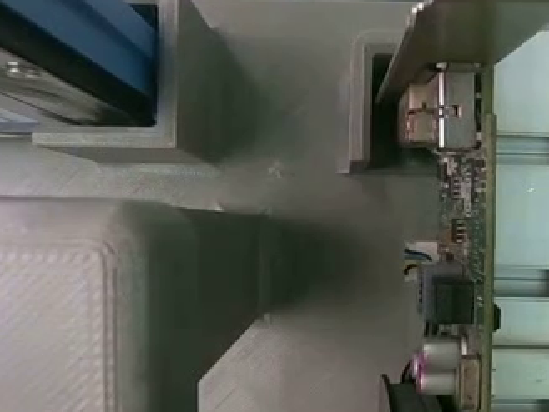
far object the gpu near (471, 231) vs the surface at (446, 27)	gpu near (471, 231)
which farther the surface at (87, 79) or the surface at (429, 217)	surface at (429, 217)
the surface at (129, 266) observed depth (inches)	2
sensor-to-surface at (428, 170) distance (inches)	7
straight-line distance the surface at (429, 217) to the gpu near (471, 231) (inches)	3
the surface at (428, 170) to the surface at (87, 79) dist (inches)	4
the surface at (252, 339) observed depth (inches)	8
